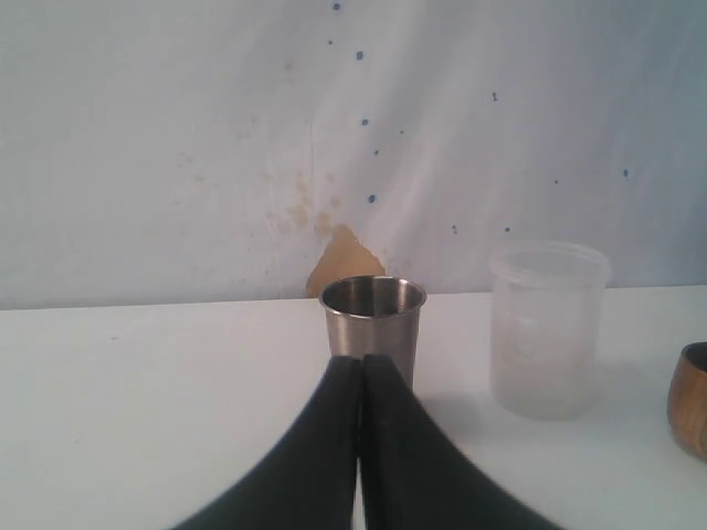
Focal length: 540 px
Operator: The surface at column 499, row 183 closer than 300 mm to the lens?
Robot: no
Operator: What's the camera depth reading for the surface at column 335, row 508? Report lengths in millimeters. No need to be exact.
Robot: 63
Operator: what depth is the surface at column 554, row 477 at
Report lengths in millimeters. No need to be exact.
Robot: 402
